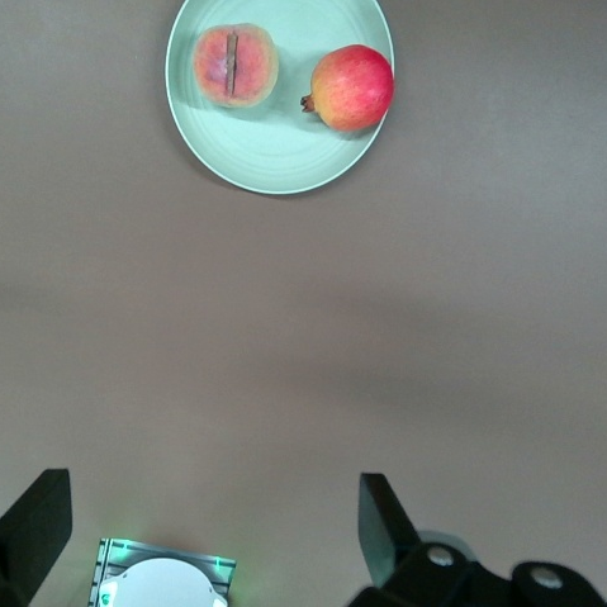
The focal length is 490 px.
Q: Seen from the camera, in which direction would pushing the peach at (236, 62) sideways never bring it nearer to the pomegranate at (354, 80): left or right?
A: left
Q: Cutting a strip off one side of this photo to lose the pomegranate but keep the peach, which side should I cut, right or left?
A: right
